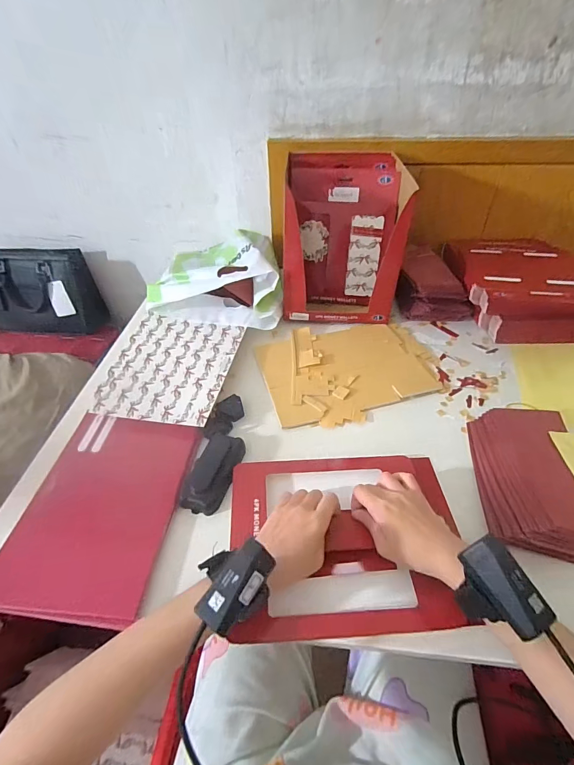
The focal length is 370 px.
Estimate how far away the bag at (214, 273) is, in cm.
74.3
